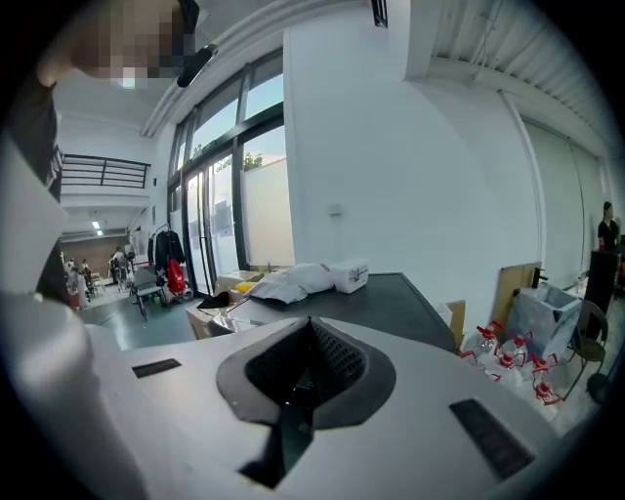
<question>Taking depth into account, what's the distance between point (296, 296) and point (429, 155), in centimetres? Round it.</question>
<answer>125 cm</answer>
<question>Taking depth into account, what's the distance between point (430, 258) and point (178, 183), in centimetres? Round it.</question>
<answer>436 cm</answer>
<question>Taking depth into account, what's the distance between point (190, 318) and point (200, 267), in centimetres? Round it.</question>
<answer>161 cm</answer>
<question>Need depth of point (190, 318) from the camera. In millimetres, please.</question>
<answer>1036 mm</answer>
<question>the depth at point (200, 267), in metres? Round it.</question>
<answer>2.32 m</answer>
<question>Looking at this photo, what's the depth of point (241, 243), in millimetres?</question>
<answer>1829 mm</answer>
